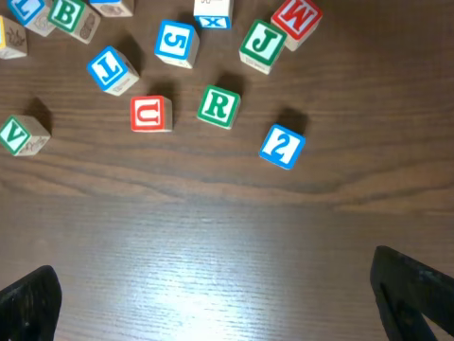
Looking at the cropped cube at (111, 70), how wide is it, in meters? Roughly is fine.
0.03 meters
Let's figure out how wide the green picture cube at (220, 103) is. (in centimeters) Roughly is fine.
3 centimeters
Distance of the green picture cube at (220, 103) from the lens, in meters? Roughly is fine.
0.26 meters
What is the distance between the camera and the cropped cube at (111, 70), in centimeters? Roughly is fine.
27 centimeters
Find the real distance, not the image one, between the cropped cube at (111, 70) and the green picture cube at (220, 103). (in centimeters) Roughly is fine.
10 centimeters
